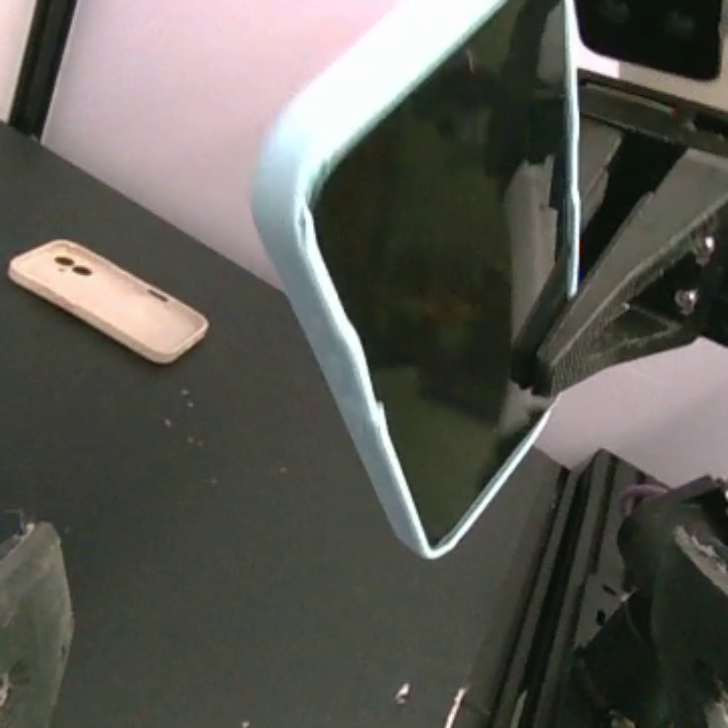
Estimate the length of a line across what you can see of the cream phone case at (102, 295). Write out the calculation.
Real size ~ 15.7 cm
Opposite edges: (27, 253), (192, 346)
Size in the image = sqrt((192 - 27)**2 + (346 - 253)**2) = 189 px
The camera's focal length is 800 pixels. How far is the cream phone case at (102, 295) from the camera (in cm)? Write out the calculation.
Distance = focal length * real size / size in the image = 800 * 15.7 / 189 = 66.5 cm
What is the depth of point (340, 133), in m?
0.119
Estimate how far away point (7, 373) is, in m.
0.517
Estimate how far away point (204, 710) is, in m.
0.377
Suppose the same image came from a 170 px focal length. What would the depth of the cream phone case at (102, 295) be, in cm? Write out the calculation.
Distance = focal length * real size / size in the image = 170 * 15.7 / 189 = 14.1 cm
